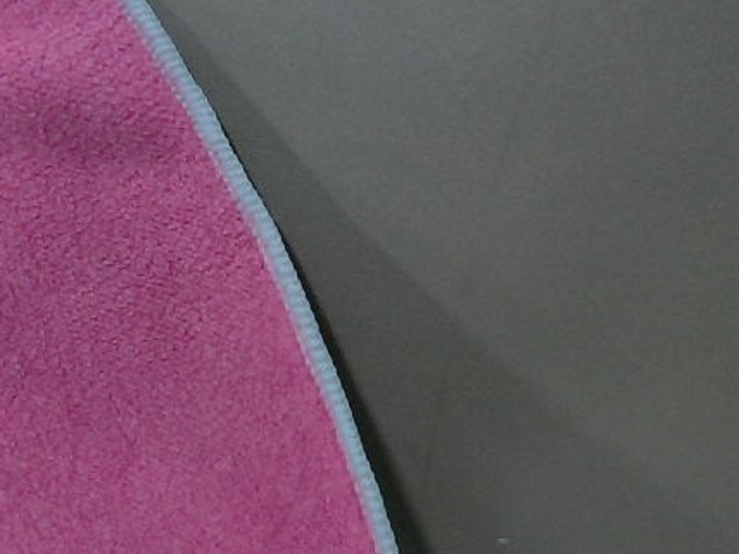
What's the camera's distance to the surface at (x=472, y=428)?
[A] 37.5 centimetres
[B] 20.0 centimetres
B
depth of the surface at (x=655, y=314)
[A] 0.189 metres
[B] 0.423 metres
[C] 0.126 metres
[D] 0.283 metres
A
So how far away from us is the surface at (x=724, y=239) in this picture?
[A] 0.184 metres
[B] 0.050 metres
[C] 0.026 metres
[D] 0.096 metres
A
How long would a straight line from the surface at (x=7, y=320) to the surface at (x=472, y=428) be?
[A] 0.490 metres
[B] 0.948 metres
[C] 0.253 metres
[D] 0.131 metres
D
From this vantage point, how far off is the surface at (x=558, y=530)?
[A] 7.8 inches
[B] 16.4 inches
A
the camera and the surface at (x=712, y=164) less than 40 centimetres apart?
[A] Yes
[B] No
A
